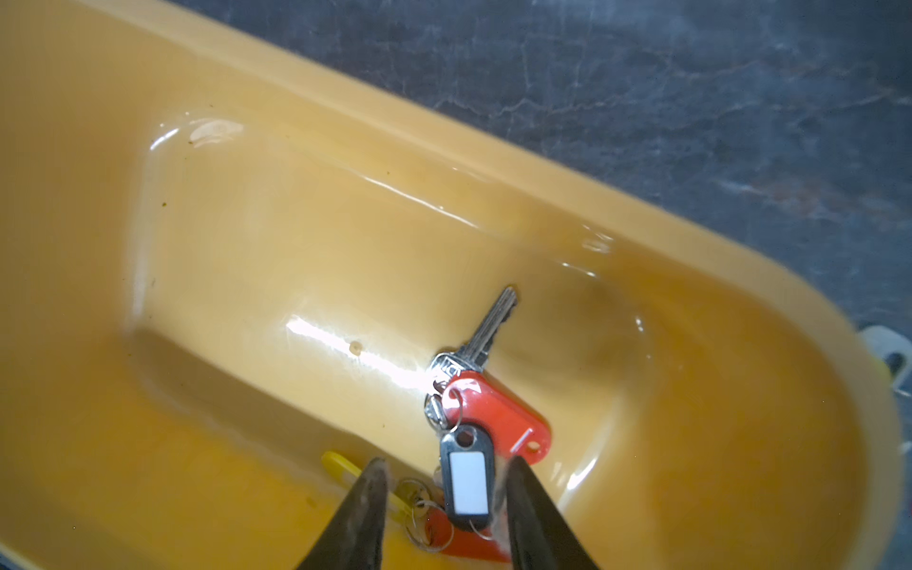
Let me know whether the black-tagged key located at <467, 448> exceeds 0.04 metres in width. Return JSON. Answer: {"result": false}
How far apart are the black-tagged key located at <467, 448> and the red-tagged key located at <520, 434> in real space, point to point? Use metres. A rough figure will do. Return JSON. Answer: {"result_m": 0.02}
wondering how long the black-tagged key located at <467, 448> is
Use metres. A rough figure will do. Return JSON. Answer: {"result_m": 0.05}
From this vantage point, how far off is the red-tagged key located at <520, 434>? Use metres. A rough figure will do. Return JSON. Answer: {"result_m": 0.13}
